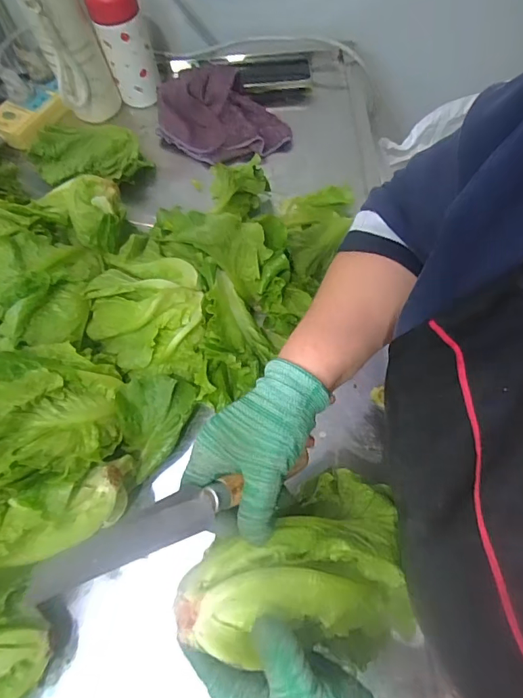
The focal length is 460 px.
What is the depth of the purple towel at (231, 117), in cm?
64.8
